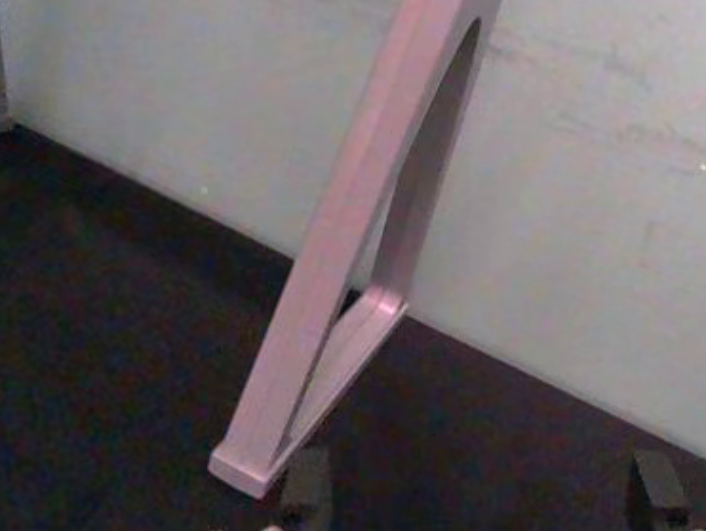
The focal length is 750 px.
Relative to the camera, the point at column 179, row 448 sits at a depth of 0.322 metres.
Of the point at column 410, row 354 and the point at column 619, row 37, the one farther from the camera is the point at column 410, row 354.
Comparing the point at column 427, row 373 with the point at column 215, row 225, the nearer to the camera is the point at column 427, row 373.
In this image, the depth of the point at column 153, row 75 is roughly 0.475 metres.
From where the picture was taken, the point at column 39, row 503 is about 0.283 metres away.
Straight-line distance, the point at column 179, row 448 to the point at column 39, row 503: 0.056 metres.
